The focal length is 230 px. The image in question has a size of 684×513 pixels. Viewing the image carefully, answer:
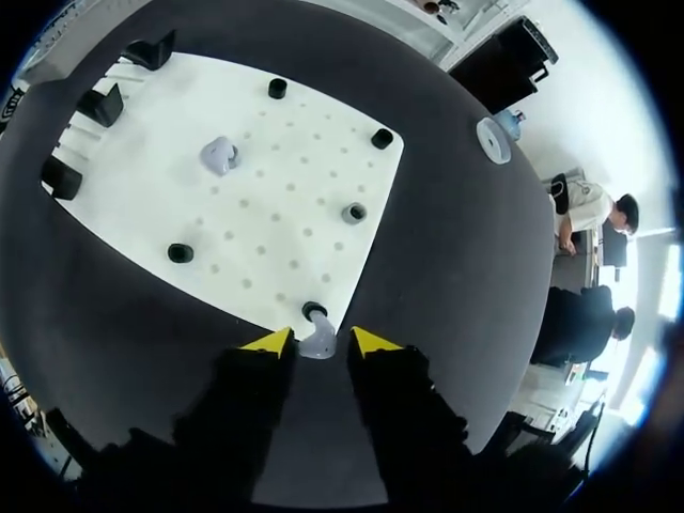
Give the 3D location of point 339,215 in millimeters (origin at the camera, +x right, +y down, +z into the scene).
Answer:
(6, -21, 136)

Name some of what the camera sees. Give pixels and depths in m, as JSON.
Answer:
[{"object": "earbud", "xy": [315, 347], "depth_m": 0.095}, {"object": "black peg", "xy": [309, 309], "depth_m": 0.120}]

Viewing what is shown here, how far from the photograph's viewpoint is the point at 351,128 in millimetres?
143

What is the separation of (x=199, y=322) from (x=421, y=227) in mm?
165

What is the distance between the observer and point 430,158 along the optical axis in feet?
0.557

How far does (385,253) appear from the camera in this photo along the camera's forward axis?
0.493 ft

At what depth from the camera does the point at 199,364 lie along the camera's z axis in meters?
0.110

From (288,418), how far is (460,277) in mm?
177

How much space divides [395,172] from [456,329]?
0.475ft

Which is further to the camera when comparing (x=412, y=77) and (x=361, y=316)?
(x=412, y=77)

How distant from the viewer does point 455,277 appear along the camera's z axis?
6.70 inches

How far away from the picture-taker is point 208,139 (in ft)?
0.374

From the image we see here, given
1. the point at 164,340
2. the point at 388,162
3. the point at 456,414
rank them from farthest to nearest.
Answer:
the point at 456,414 → the point at 388,162 → the point at 164,340

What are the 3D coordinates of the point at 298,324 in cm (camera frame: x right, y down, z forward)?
(-1.8, 4.3, 12.5)

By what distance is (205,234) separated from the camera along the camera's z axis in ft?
0.370

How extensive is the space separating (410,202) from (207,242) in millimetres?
140

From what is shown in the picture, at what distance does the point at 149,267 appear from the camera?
0.101 meters

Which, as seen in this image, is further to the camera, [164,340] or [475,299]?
[475,299]
